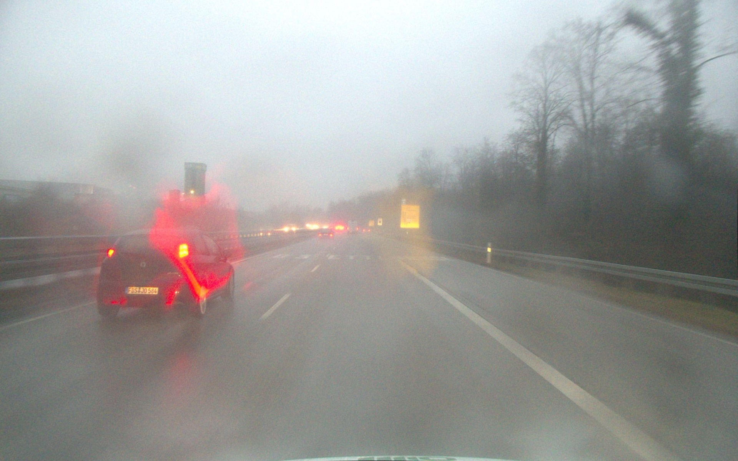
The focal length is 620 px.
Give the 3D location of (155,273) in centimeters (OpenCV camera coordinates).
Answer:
(-302, 61, 853)

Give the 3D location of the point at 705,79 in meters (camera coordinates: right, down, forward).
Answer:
(15.09, -6.43, 28.35)

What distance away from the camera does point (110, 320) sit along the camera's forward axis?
8308 millimetres

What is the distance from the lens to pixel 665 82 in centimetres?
2865

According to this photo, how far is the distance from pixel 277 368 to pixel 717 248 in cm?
1698

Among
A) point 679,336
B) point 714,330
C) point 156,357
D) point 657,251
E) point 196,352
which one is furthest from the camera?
point 657,251

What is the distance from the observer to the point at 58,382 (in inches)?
227

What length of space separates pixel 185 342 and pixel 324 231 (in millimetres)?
60251

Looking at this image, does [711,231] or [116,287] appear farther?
[711,231]

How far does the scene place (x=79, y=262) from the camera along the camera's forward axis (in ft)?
26.4

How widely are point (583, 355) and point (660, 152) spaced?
79.9 ft

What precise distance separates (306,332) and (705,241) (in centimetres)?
1610

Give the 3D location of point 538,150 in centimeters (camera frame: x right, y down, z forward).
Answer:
(1640, -735, 6234)

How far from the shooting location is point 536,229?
40213 millimetres

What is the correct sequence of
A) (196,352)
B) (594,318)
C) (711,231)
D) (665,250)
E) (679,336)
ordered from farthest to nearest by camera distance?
1. (665,250)
2. (711,231)
3. (594,318)
4. (679,336)
5. (196,352)

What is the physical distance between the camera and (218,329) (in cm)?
934

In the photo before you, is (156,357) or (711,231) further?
(711,231)

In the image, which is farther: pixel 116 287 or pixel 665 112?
pixel 665 112

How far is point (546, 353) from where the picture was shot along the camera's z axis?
25.2 ft

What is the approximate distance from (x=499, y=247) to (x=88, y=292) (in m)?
23.7

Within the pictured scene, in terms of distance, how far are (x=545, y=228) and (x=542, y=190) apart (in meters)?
26.1

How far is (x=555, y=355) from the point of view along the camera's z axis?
295 inches

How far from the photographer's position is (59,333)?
8.24 m
